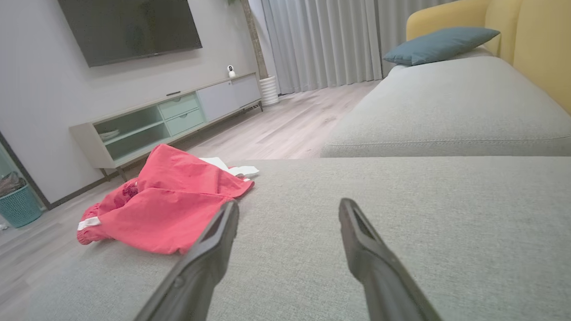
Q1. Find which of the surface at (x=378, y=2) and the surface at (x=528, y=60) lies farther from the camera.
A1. The surface at (x=378, y=2) is further.

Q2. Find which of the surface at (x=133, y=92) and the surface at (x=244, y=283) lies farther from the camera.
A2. The surface at (x=133, y=92) is further.

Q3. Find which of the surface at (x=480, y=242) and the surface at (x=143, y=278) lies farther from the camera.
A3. The surface at (x=143, y=278) is further.

